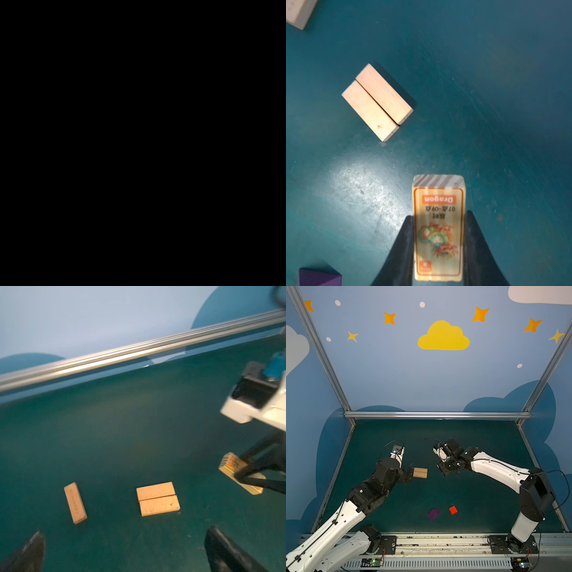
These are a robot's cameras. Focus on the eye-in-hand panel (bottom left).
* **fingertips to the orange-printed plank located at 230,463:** 0.208 meters
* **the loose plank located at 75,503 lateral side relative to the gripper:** left
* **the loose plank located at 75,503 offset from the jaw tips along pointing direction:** 0.179 meters
